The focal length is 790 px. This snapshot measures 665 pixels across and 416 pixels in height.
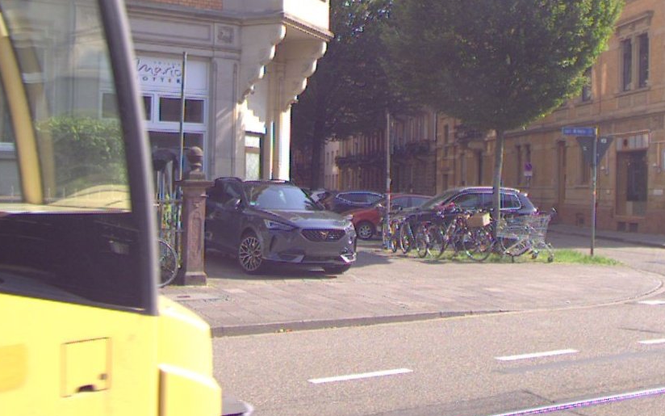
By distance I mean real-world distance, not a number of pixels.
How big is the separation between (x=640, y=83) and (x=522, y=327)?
2408 centimetres

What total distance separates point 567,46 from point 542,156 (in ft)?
75.8

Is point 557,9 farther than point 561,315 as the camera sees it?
Yes

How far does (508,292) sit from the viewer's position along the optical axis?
12.5 metres

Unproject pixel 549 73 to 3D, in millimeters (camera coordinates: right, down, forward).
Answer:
(4570, -2737, 16839)

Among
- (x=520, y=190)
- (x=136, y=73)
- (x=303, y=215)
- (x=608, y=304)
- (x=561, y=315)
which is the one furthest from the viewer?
(x=520, y=190)

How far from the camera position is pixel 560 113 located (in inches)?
1480

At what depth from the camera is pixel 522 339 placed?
860 cm

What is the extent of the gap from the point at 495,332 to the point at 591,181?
27216 mm

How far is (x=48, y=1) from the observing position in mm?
4118

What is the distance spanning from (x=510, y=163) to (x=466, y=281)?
104 feet

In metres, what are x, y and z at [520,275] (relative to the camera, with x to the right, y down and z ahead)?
(3.40, 1.17, 14.60)

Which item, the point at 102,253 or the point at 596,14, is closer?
the point at 102,253

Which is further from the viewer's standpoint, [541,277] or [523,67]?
[523,67]

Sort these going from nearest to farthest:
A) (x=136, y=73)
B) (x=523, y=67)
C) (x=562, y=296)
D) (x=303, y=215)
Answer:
1. (x=303, y=215)
2. (x=136, y=73)
3. (x=562, y=296)
4. (x=523, y=67)

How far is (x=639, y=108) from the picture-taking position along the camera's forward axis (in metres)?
30.4

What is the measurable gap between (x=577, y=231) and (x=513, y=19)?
16.2 m

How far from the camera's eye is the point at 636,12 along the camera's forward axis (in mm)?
30617

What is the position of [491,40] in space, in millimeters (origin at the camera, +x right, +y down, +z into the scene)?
(3388, -3415, 16923)

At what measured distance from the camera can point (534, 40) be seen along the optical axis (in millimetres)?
16429

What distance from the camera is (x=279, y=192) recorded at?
2727 mm

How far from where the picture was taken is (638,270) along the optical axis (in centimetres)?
1724

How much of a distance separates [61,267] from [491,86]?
620 inches
